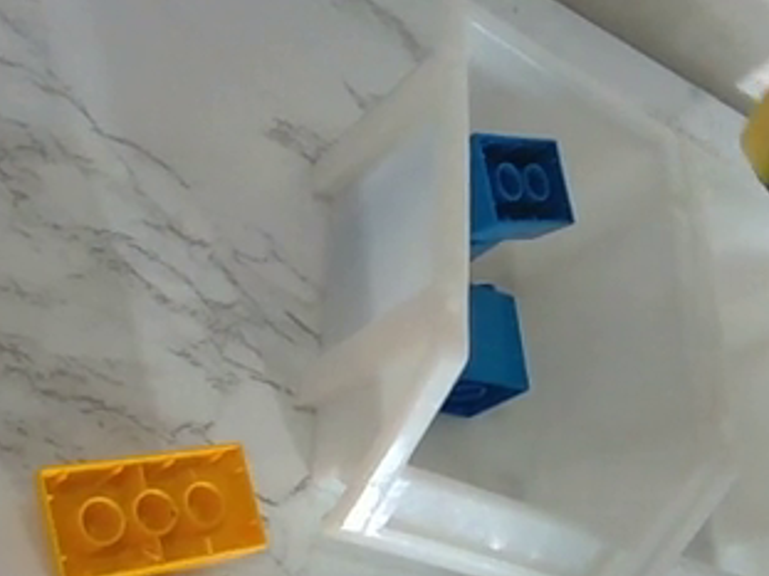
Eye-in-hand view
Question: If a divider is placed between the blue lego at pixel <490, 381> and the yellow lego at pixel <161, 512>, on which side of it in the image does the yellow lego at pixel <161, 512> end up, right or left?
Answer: left

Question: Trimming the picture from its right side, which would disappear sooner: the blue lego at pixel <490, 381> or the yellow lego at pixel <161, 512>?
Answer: the blue lego

